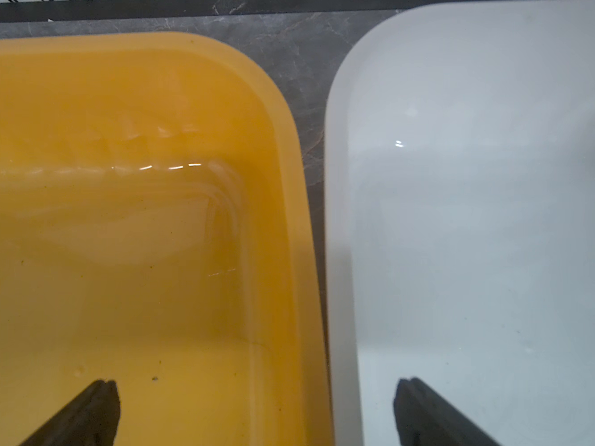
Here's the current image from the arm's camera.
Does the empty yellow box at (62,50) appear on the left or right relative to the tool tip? left
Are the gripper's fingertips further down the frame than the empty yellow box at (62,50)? yes
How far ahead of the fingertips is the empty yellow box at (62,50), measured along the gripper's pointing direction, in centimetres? 7.0
